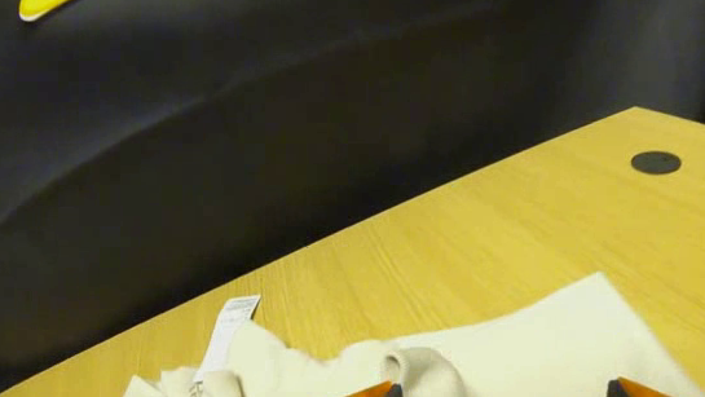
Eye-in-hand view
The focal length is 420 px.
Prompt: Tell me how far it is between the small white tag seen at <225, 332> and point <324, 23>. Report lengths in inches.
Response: 12.3 inches

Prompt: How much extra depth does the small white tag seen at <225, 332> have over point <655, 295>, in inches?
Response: 5.2 inches

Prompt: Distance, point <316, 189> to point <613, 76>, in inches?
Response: 16.7 inches

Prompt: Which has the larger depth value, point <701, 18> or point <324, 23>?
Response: point <701, 18>

